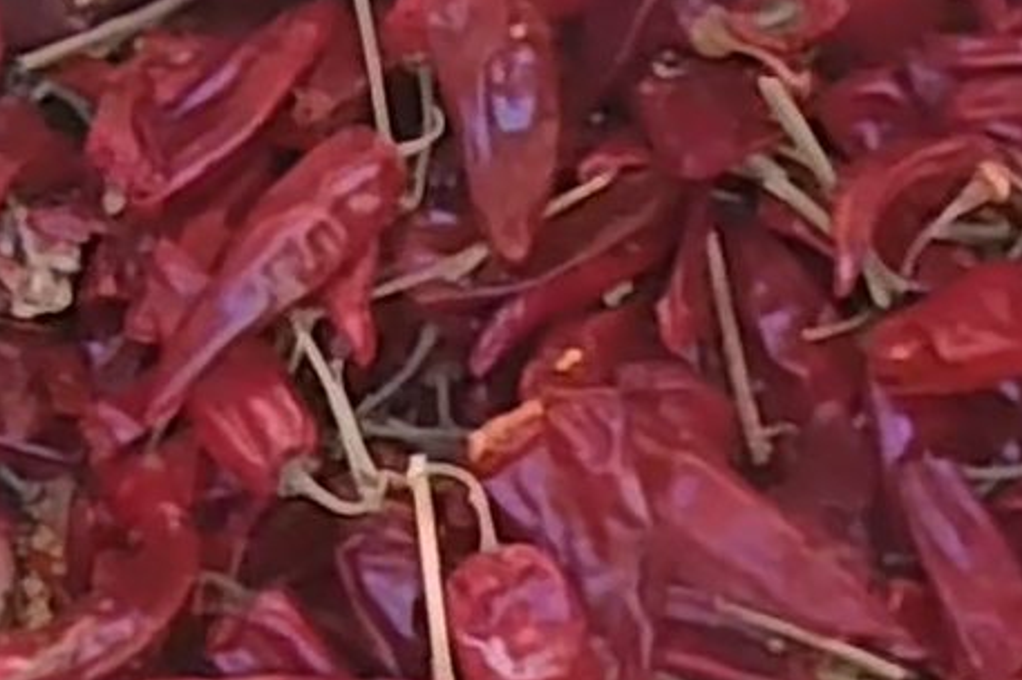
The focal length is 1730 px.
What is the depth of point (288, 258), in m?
0.450
